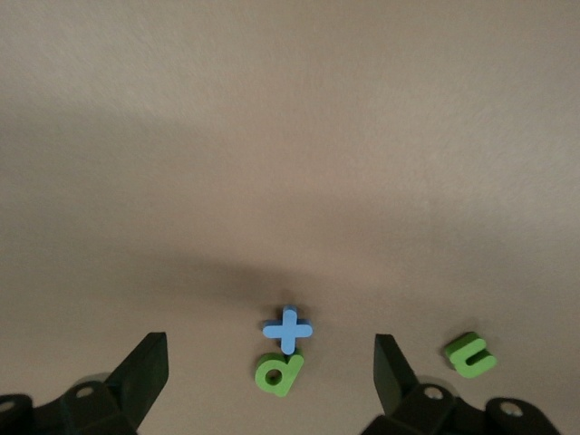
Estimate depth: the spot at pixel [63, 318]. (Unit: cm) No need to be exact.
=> 22
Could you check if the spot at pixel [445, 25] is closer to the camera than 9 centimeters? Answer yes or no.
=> no
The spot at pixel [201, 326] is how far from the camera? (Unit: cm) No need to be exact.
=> 22
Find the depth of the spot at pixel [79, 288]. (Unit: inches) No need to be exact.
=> 8
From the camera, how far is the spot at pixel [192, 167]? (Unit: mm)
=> 198
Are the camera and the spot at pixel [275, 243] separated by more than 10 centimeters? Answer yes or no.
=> yes
